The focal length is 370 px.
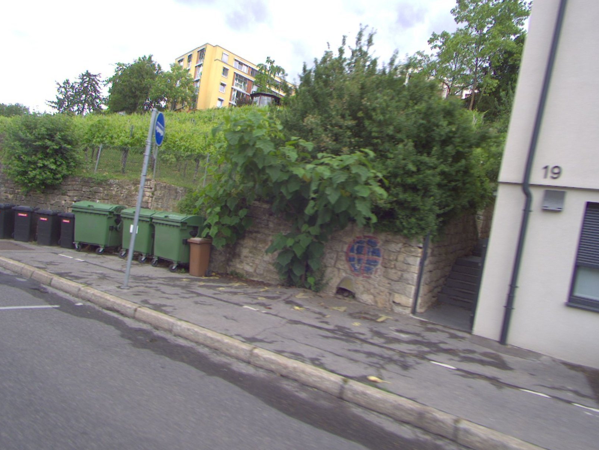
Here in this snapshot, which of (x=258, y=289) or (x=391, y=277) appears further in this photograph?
(x=258, y=289)

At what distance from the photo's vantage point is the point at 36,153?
469 inches

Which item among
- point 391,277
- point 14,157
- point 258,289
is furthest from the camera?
point 14,157

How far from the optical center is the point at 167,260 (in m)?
9.35

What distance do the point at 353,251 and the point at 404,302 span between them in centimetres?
150

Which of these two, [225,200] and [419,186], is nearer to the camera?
[419,186]

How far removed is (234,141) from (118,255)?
21.5 ft

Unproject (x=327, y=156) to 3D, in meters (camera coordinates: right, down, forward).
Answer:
(0.56, -1.32, 7.42)

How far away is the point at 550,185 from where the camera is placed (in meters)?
6.16

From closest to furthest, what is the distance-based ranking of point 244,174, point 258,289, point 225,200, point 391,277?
1. point 244,174
2. point 391,277
3. point 258,289
4. point 225,200

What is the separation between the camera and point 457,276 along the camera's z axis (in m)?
9.60

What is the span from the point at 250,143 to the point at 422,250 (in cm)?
391

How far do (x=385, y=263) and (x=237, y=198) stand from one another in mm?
3977

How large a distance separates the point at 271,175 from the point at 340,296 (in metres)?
3.17

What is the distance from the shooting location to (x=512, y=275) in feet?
21.0

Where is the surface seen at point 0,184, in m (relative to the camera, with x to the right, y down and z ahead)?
(-10.33, -1.34, 12.48)

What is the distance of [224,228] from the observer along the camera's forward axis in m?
10.0

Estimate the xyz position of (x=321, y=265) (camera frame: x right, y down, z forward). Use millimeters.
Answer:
(488, 886, 8434)

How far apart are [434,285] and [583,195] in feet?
11.0

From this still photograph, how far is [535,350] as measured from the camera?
6.12 m

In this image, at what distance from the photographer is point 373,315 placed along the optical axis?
7.33 meters

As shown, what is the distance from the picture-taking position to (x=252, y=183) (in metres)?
8.23
